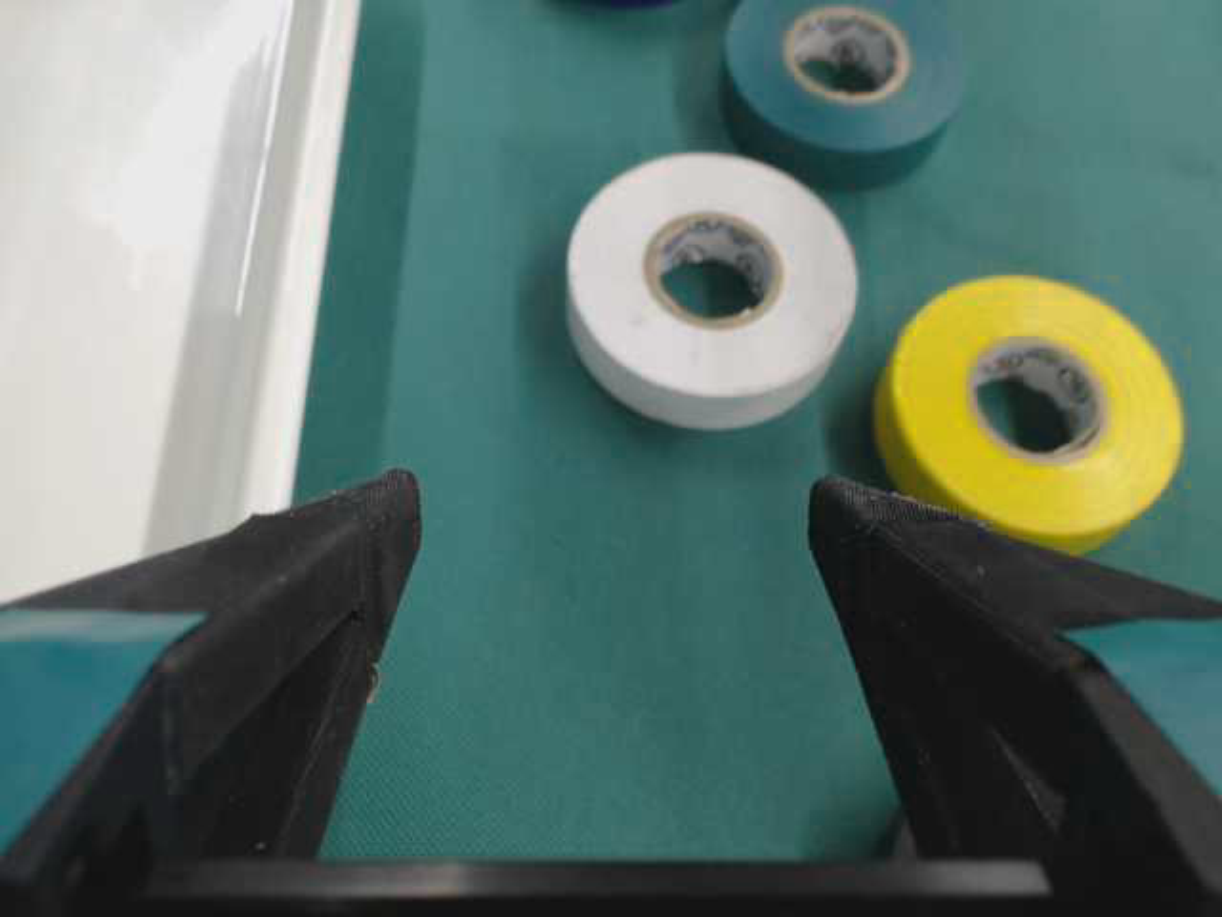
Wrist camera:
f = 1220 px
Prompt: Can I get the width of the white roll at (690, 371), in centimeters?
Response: about 7.1 cm

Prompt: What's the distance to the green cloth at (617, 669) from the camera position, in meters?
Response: about 0.285 m

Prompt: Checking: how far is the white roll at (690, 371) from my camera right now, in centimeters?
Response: about 29.1 cm

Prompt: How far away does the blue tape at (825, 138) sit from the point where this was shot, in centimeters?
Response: about 33.4 cm

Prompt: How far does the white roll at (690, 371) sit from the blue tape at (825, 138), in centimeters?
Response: about 9.0 cm

